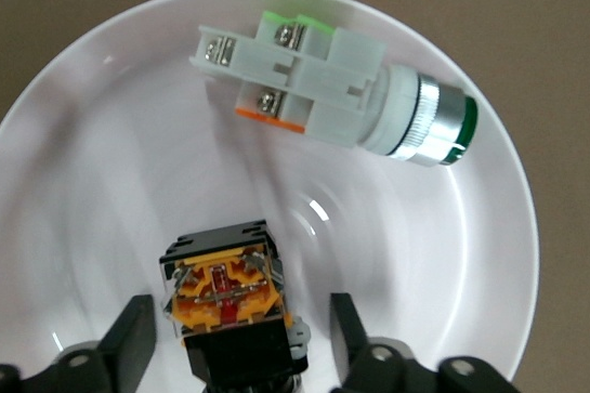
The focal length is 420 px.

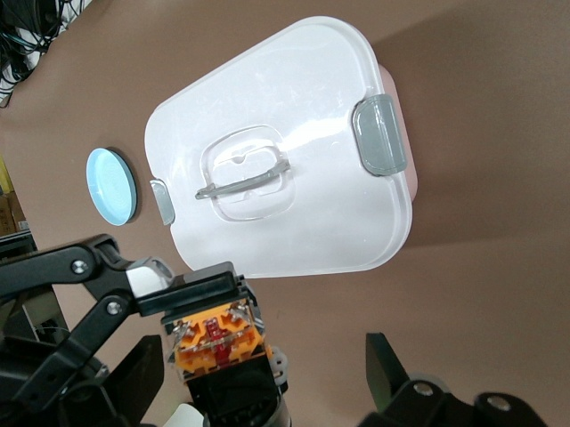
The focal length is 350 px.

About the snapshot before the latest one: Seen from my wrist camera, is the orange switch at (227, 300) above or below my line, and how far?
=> up: 0.02 m
